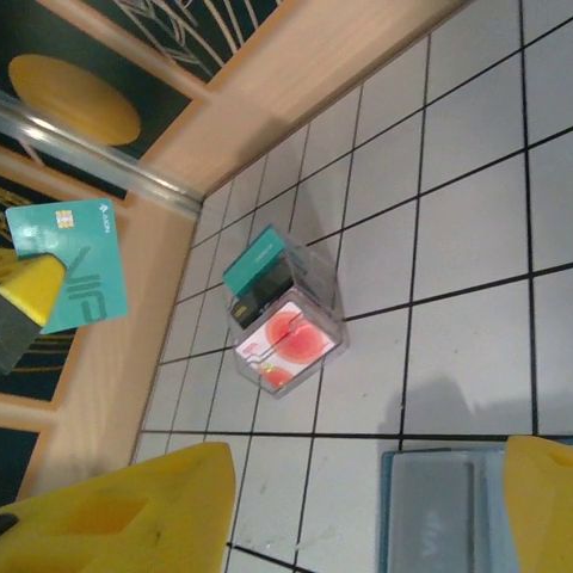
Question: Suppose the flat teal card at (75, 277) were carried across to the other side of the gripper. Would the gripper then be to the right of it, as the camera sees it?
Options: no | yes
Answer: no

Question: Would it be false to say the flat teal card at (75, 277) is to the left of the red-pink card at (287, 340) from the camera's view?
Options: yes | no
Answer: no

